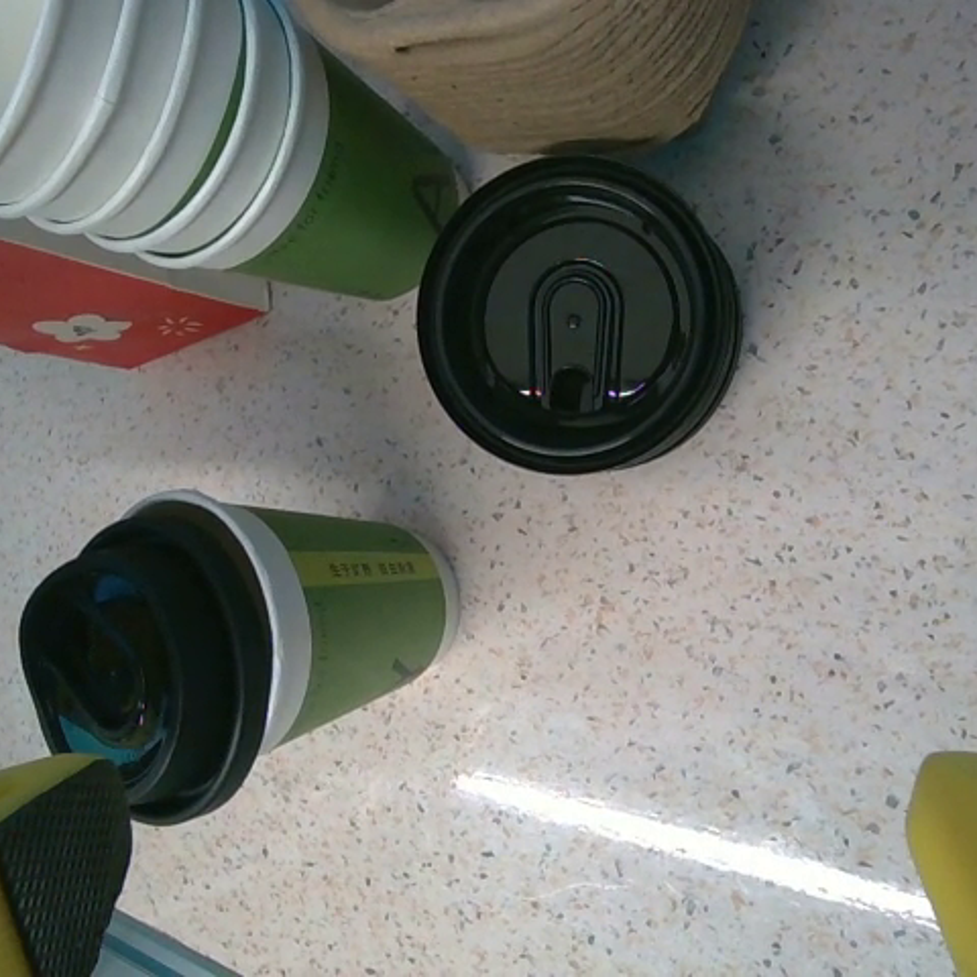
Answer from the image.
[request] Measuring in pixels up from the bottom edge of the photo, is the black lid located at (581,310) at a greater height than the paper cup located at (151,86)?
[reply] no
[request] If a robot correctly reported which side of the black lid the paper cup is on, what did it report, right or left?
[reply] left
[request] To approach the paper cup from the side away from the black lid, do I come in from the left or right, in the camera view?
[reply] left
